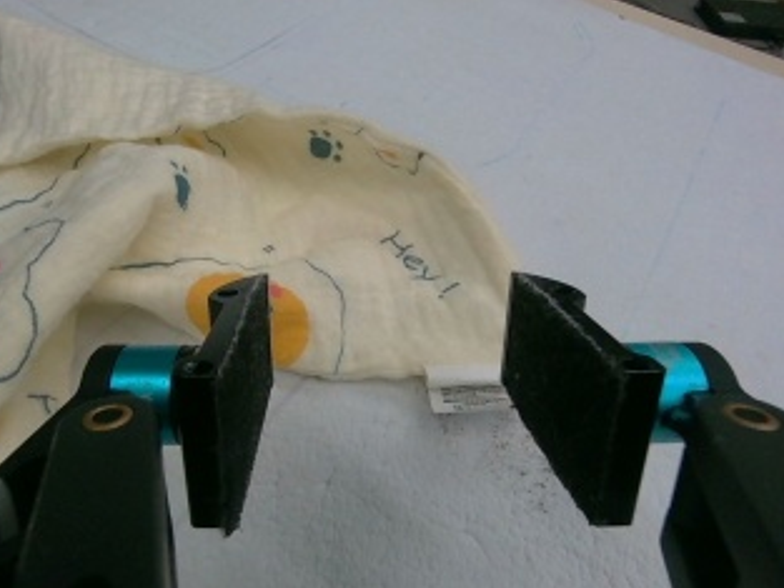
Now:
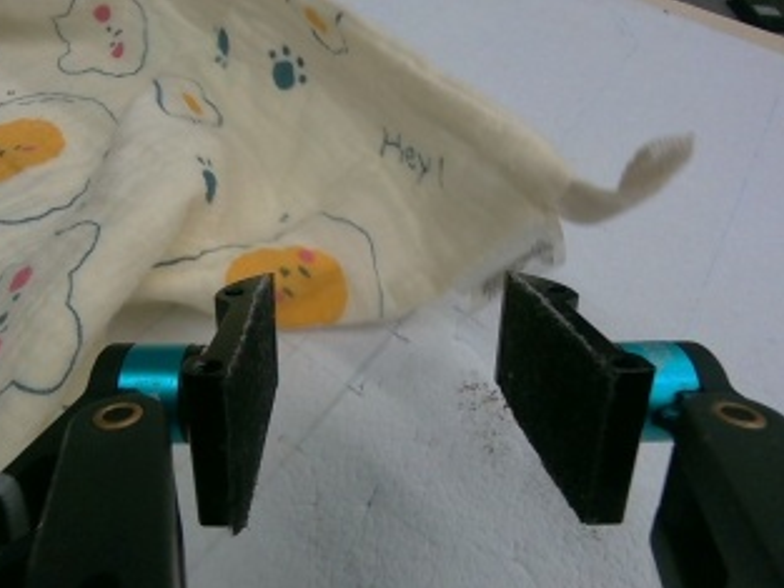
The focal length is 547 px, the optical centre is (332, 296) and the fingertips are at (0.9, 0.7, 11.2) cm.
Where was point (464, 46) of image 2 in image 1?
[427, 47]
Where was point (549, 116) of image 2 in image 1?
[507, 115]
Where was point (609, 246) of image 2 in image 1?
[561, 237]
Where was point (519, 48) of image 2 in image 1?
[480, 50]
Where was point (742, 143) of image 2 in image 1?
[689, 142]
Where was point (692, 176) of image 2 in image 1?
[640, 173]
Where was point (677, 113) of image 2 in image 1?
[628, 114]
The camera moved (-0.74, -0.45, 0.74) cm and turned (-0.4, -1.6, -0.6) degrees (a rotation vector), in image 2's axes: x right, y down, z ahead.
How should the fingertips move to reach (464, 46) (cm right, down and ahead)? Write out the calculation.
In image 1: (427, 47)
Lens distortion: small
With the camera's turn undone = (427, 47) rotated by (0.4, 1.6, 0.6) degrees = (446, 42)
Parallax in x = 446 - 464 = -18 px
Pixels from centre = 446 - 332 = 114 px
Depth = (focal length * move right - pixels from centre * move ahead) / parallax = (547 * (-0.74) - 114 * 0.74) / (-18) = (-404.78 - 84.36) / (-18) = -489.14 / (-18) = 27.2 cm
Right of the camera ≈ 6.6 cm
Down from the camera ≈ -12.6 cm
From the fingertips = (right, down, depth) - fingertips = (6.6, -12.6, 27.2) - (0.9, 0.7, 11.2) = (5.7, -13.3, 16.0) cm
If I closed now, would that point be between the fingertips? no
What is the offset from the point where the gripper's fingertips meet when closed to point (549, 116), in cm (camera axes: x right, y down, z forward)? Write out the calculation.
In image 1: (507, 115)
Lens distortion: small
With the camera's turn undone = (507, 115) rotated by (0.4, 1.6, 0.6) degrees = (526, 111)
Parallax in x = 526 - 549 = -23 px
Pixels from centre = 526 - 332 = 194 px
Depth = (focal length * move right - pixels from centre * move ahead) / parallax = (547 * (-0.74) - 194 * 0.74) / (-23) = (-404.78 - 143.56) / (-23) = -548.34 / (-23) = 23.8 cm
Right of the camera ≈ 9.6 cm
Down from the camera ≈ -8.0 cm
From the fingertips = (right, down, depth) - fingertips = (9.6, -8.0, 23.8) - (0.9, 0.7, 11.2) = (8.7, -8.7, 12.6) cm
If I closed now, would that point be between the fingertips? no
